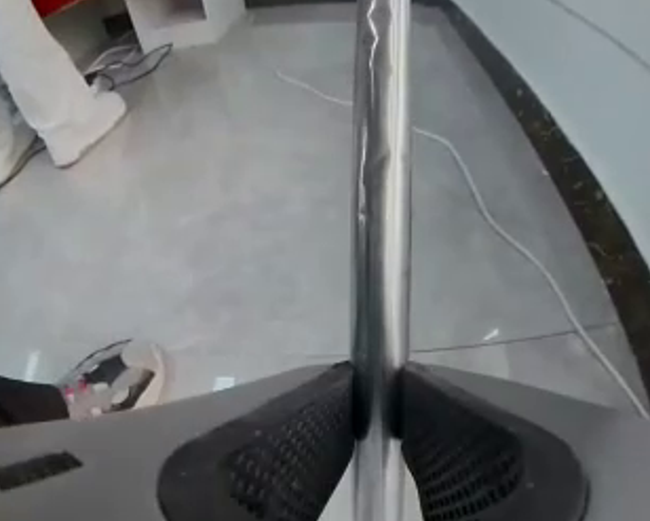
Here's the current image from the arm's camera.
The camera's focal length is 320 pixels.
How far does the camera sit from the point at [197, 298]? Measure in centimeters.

47.2

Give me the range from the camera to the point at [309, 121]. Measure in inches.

26.7

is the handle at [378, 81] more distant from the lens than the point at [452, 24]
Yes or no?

no

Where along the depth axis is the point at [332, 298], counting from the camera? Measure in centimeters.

44.9

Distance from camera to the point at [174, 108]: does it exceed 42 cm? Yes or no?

yes

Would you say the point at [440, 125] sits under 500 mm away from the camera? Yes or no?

no

